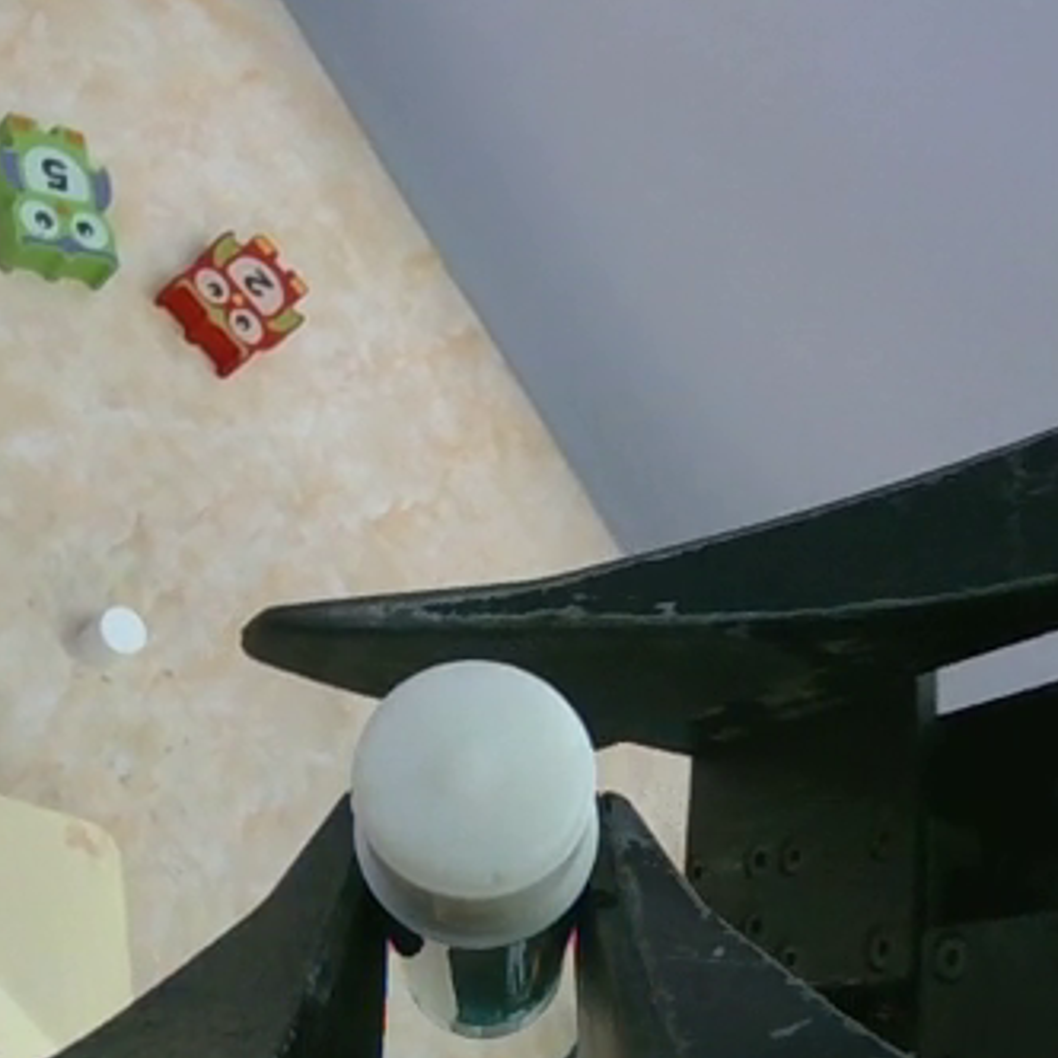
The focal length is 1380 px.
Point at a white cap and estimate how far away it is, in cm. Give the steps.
Pixel: (470, 756)
Opposite edges: (355, 810), (594, 799)
Apparent size = √((594 − 355)² + (810 − 799)²) = 239 px
Actual size ≈ 1.9 cm
Depth = focal length × actual size / apparent size = 1380 × 1.9 / 239 = 11.0 cm
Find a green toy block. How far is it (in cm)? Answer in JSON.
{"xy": [39, 176], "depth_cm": 58.9}
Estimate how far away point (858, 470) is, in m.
0.773
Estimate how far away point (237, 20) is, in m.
0.740
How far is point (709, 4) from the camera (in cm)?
70.9
